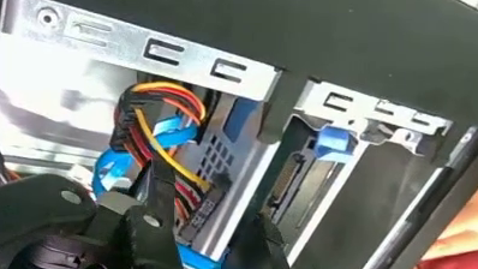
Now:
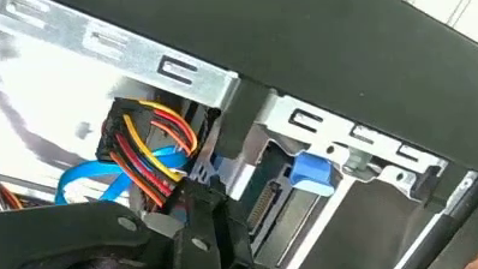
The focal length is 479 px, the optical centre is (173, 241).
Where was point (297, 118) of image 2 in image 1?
[330, 100]
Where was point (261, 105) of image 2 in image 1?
[300, 92]
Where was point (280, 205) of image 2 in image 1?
[303, 174]
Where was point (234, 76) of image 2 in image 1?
[279, 70]
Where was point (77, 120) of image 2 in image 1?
[65, 90]
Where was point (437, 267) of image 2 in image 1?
[439, 212]
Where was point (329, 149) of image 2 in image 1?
[351, 121]
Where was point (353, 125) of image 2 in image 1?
[378, 101]
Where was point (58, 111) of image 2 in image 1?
[45, 82]
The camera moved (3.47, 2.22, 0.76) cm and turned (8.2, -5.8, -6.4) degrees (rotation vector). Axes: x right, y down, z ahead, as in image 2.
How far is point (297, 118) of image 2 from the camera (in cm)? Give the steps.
In image 1: (330, 100)
Lens distortion: small
Without the rotation = (330, 100) rotated by (-8.2, 5.8, 6.4) degrees = (392, 189)
Shift in x = 392 − 297 = 95 px
Pixels from centre = 392 − 173 = 219 px
Depth = (focal length × move right − pixels from centre × move ahead) ÷ shift = (479 × 3.47 − 219 × 0.76) ÷ 95 = (1662.13 − 166.44) ÷ 95 = 1495.69 ÷ 95 = 15.7 cm
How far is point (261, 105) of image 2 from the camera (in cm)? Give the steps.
In image 1: (300, 92)
Lens distortion: small
Without the rotation = (300, 92) rotated by (-8.2, 5.8, 6.4) degrees = (361, 178)
Shift in x = 361 − 261 = 100 px
Pixels from centre = 361 − 173 = 188 px
Depth = (focal length × move right − pixels from centre × move ahead) ÷ shift = (479 × 3.47 − 188 × 0.76) ÷ 100 = (1662.13 − 142.88) ÷ 100 = 1519.25 ÷ 100 = 15.2 cm
